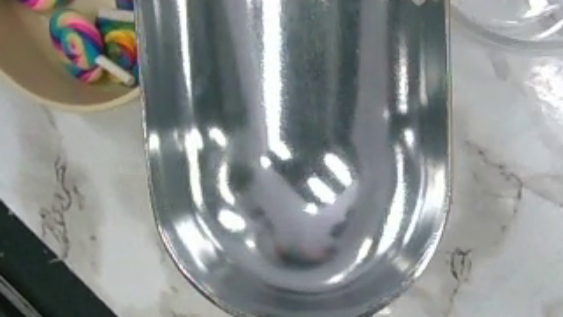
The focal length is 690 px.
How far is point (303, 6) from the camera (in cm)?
12.0
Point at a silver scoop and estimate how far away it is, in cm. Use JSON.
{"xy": [298, 106], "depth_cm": 12.4}
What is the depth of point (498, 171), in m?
0.260
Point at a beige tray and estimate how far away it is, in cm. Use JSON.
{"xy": [11, 36], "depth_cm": 24.2}
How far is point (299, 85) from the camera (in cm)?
12.3
